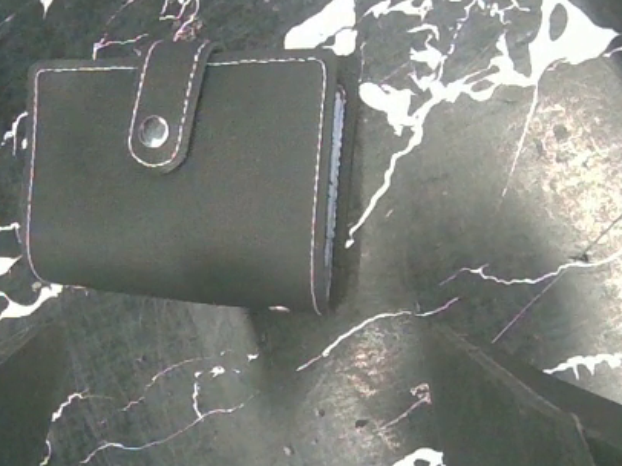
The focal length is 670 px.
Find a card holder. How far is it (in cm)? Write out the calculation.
Pixel: (189, 137)
Opposite edges: (174, 298), (191, 44)
Size in pixels = sqrt((191 - 174)**2 + (298 - 44)**2) = 255 px
Actual size ~ 7.8 cm
Depth = focal length * actual size / size in pixels = 670 * 7.8 / 255 = 20.5 cm
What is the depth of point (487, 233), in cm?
18.9
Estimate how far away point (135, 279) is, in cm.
21.2
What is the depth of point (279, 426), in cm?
21.3
